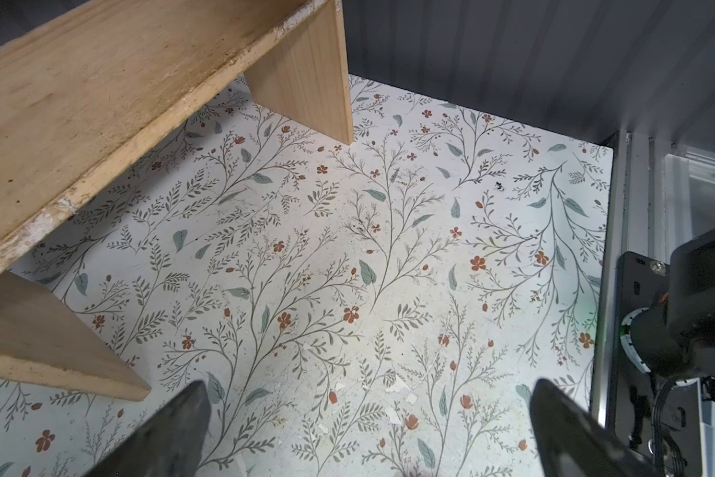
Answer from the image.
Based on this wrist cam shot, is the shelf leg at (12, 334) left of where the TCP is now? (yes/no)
Yes.
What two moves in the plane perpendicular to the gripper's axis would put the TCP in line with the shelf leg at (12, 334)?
Left by 251 mm, down by 87 mm.
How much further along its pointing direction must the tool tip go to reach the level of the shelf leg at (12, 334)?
Roughly 111 mm.
